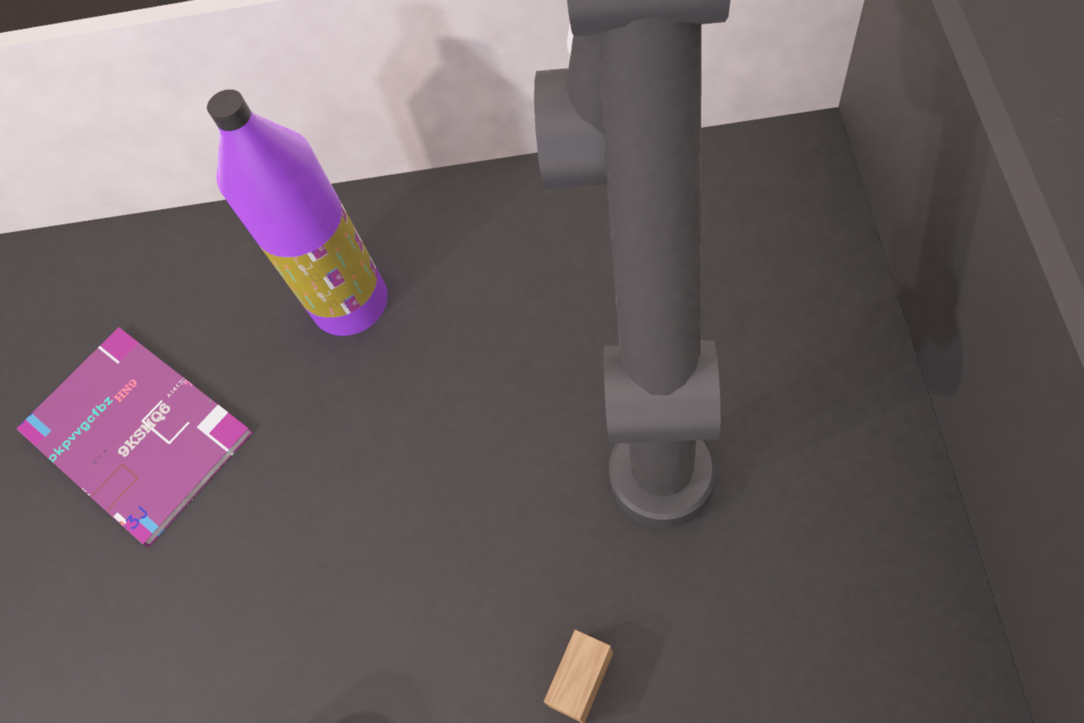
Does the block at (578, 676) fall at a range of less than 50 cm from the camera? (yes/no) No.
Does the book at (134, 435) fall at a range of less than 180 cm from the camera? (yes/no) Yes.
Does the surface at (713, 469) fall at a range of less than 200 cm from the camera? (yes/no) Yes.
